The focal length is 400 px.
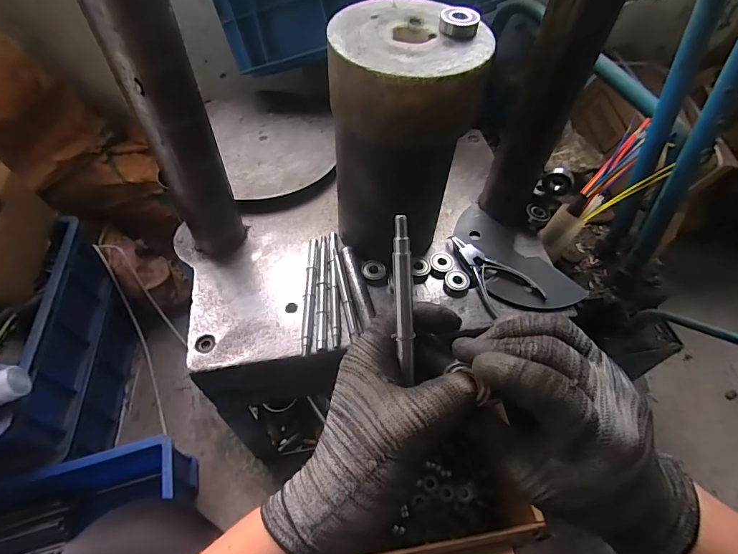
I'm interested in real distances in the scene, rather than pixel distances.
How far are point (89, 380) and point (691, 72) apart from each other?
40.61 inches

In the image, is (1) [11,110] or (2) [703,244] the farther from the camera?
(2) [703,244]

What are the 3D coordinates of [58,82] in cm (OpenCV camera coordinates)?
(-63.4, -39.7, 83.6)

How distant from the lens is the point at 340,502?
22.3 cm

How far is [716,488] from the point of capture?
80.2 cm

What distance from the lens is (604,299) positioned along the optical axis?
2.036 ft

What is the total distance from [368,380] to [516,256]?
0.360m

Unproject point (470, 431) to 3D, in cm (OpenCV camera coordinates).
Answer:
(6.5, 9.9, 25.9)

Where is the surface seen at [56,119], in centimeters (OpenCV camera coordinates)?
(-64.7, -32.7, 84.7)

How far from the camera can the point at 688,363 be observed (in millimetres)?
944

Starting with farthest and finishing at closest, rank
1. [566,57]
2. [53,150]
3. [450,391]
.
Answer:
[53,150] > [566,57] > [450,391]

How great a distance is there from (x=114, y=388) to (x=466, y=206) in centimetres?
78.9

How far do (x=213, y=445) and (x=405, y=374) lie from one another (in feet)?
2.295

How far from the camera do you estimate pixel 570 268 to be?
640 millimetres

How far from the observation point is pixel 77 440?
2.306 ft

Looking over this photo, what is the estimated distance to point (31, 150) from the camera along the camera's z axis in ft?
2.694

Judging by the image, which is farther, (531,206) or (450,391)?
(531,206)

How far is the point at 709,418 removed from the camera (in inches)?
35.18

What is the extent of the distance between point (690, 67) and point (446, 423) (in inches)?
20.34

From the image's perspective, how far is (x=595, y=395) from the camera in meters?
0.209

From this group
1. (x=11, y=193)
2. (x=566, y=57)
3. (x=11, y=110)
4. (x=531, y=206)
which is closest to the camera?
(x=566, y=57)

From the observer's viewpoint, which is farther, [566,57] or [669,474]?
[566,57]

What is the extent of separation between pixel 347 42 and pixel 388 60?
0.045 metres
